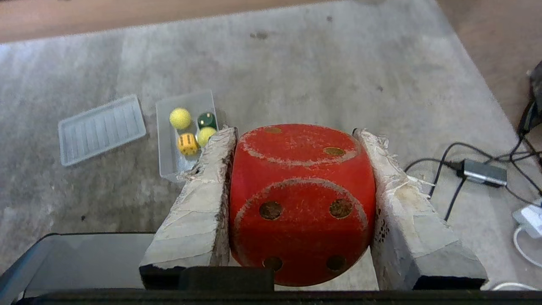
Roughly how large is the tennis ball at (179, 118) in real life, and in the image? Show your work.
Physical span ≈ 6.7 cm
Endpoints: (169, 118), (191, 118)
Span in pixels = 191 − 169 = 22 px
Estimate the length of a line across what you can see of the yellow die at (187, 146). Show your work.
Physical span ≈ 6.6 cm
Endpoints: (184, 133), (189, 155)
Span in pixels = √((189 − 184)² + (155 − 133)²) = 23 px
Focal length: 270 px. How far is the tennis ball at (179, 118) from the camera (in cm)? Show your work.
Distance from the camera = focal length × physical span ÷ span in pixels = 270 × 6.7 ÷ 22 = 82.2 cm
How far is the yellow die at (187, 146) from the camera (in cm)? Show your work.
Distance from the camera = focal length × physical span ÷ span in pixels = 270 × 6.6 ÷ 23 = 77.5 cm
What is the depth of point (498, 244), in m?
0.693
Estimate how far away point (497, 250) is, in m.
0.686
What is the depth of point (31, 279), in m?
0.470
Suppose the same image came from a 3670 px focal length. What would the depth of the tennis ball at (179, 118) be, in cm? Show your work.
Distance from the camera = focal length × physical span ÷ span in pixels = 3670 × 6.7 ÷ 22 = 1117.7 cm
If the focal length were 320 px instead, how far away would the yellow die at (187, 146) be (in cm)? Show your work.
Distance from the camera = focal length × physical span ÷ span in pixels = 320 × 6.6 ÷ 23 = 91.8 cm
